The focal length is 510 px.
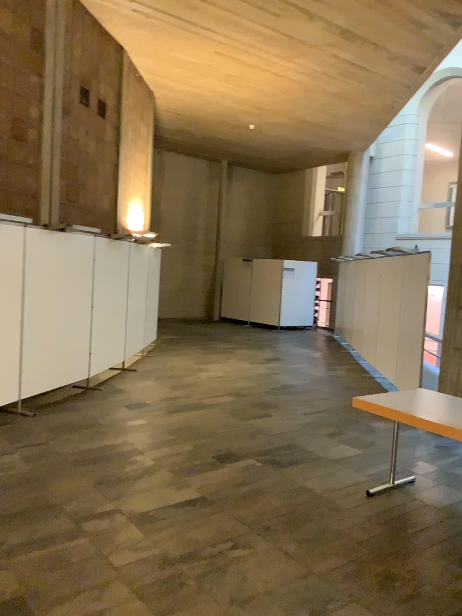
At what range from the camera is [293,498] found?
3654 millimetres

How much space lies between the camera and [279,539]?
10.2 feet

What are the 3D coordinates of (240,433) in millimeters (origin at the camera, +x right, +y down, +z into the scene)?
(102, 1279, 4949)

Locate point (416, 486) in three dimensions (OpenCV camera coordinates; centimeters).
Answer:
(146, 145, 400)

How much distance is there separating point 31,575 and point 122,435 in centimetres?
212

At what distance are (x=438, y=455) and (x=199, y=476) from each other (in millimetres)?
2243

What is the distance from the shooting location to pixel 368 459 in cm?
443

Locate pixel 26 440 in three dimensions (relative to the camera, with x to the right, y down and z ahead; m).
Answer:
(-1.77, 1.21, 4.44)

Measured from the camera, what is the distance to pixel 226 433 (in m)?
4.93

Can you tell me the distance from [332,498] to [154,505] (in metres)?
1.27

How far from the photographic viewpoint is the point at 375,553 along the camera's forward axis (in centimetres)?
300

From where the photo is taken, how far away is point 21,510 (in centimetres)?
327

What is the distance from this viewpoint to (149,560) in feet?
9.19

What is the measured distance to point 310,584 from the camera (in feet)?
8.78

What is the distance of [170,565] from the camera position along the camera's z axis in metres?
2.77
